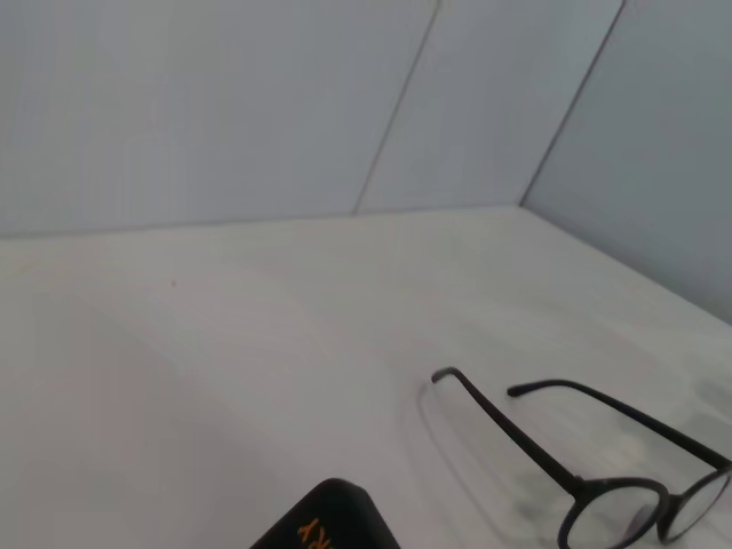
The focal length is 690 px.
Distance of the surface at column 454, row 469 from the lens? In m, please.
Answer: approximately 0.396 metres
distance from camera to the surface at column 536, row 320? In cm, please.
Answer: approximately 64.2 centimetres
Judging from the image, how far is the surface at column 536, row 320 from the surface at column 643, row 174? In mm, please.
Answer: approximately 391 millimetres
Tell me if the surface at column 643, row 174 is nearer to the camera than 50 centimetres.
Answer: no
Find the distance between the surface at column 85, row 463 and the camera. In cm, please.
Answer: approximately 30.3 centimetres
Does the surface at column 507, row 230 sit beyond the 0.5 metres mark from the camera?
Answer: yes
